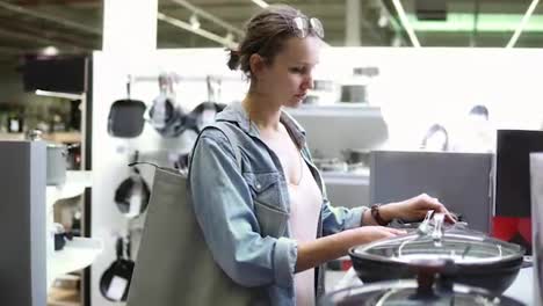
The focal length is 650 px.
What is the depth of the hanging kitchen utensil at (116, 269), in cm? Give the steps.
Edge pixels: (123, 237), (109, 300)
Physical size ≈ 35.6 cm
Size in pixels = √((123 - 109)² + (300 - 237)²) = 65 px
Distance = focal length × physical size / size in pixels = 650 × 35.6 / 65 = 356.0 cm
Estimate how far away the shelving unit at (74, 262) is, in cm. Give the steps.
Edge pixels: (48, 270), (101, 241)
Physical size ≈ 19.0 cm
Size in pixels = √((101 - 48)² + (270 - 241)²) = 60 px
Distance = focal length × physical size / size in pixels = 650 × 19.0 / 60 = 205.8 cm
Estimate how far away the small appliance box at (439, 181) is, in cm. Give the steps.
Edge pixels: (370, 189), (493, 192)
Physical size ≈ 30.3 cm
Size in pixels = √((493 - 370)² + (192 - 189)²) = 123 px
Distance = focal length × physical size / size in pixels = 650 × 30.3 / 123 = 160.1 cm
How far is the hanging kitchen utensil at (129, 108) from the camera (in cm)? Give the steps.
Edge pixels: (130, 74), (125, 138)
Physical size ≈ 34.9 cm
Size in pixels = √((130 - 125)² + (138 - 74)²) = 64 px
Distance = focal length × physical size / size in pixels = 650 × 34.9 / 64 = 354.5 cm
